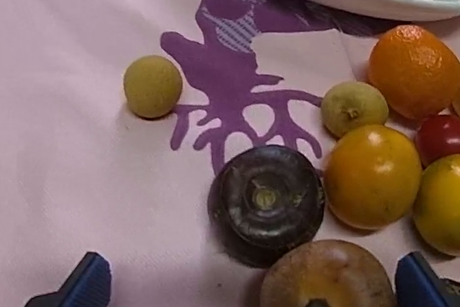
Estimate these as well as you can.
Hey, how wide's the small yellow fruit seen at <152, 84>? 2.5 cm
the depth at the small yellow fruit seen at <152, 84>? 15.8 cm
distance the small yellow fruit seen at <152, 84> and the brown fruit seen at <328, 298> 10.7 cm
